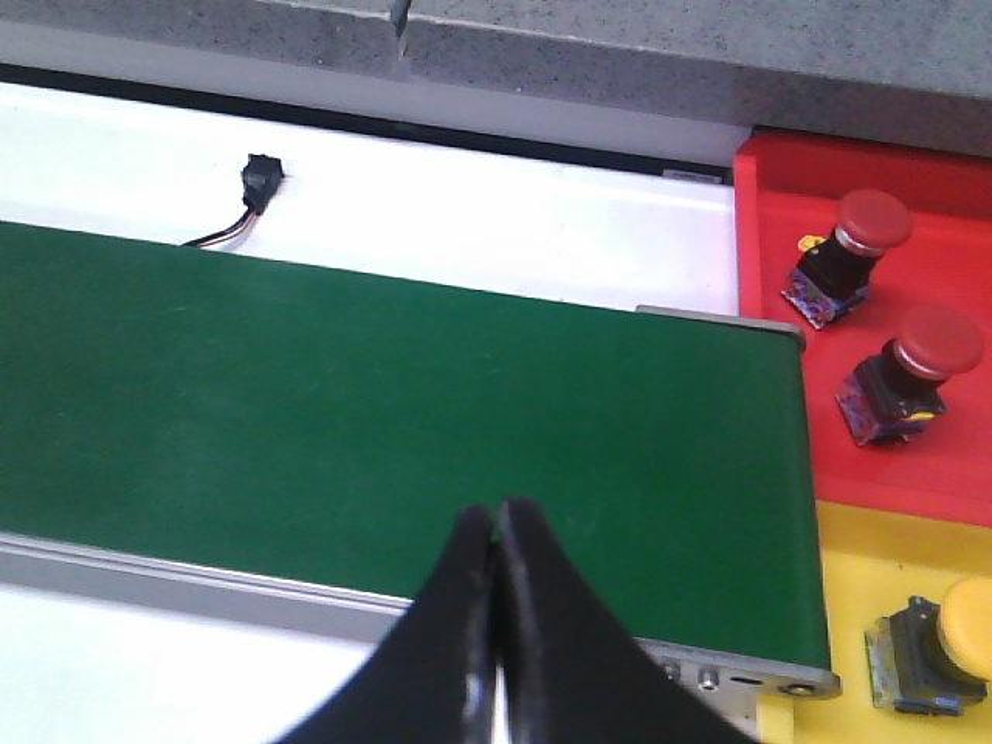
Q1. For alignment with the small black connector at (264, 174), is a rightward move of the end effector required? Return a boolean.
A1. false

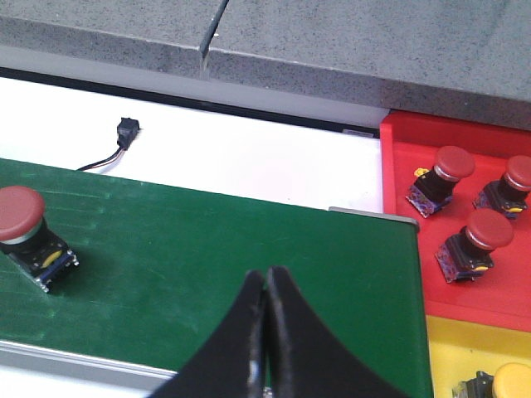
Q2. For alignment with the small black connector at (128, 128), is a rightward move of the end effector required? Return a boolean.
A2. false

